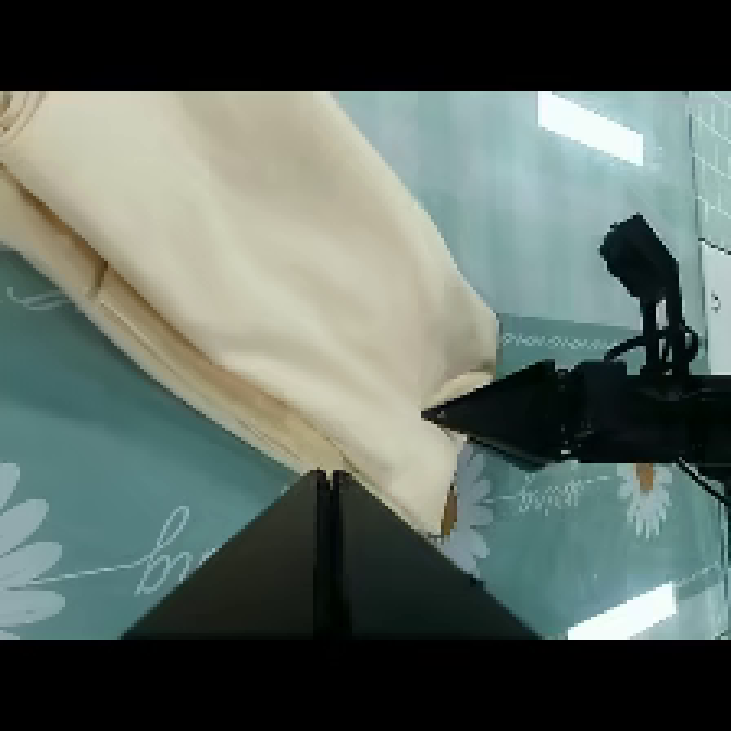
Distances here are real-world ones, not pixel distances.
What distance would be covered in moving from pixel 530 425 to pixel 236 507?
0.548ft

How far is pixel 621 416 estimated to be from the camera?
0.42m

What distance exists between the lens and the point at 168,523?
352 millimetres

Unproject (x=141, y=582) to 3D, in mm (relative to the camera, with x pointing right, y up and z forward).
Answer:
(-86, -89, 340)

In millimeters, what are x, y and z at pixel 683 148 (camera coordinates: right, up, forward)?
(365, 245, 834)

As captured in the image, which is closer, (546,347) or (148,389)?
(148,389)

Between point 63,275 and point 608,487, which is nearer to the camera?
point 63,275

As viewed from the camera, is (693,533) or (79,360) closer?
(79,360)

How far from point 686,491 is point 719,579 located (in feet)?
0.40

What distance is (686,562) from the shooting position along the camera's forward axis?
2.520ft

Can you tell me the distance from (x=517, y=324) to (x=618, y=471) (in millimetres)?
194

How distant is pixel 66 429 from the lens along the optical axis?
0.32 meters

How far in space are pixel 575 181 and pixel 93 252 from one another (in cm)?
45.6

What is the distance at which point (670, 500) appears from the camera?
750 mm

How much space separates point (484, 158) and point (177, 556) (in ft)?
1.18

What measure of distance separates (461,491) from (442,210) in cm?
18.6

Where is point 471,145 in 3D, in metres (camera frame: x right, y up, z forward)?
(0.092, 0.163, 0.549)

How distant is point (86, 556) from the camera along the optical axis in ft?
1.06

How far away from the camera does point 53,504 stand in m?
0.32

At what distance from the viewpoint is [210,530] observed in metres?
0.37

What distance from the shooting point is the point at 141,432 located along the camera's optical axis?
0.35m

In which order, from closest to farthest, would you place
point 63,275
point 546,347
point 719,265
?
1. point 63,275
2. point 546,347
3. point 719,265

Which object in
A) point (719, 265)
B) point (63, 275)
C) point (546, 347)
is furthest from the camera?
point (719, 265)
